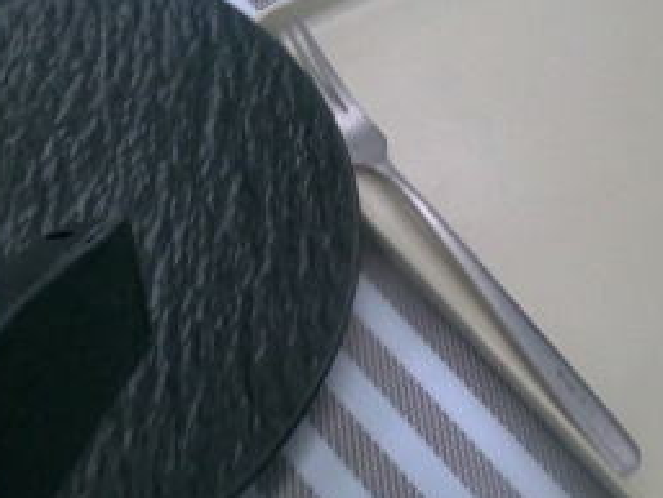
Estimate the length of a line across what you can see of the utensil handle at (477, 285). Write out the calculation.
Actual span ≈ 13.4 cm
Edge pixels: (372, 163), (634, 468)
Span in the image = √((634 - 372)² + (468 - 163)²) = 402 px
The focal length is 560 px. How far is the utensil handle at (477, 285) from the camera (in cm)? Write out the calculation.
Distance = focal length × actual span / span in the image = 560 × 13.4 / 402 = 18.7 cm
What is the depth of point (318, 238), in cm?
16.8
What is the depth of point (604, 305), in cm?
19.9
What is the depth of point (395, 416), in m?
0.171
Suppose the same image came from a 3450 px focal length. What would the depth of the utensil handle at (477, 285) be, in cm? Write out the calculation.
Distance = focal length × actual span / span in the image = 3450 × 13.4 / 402 = 115.0 cm
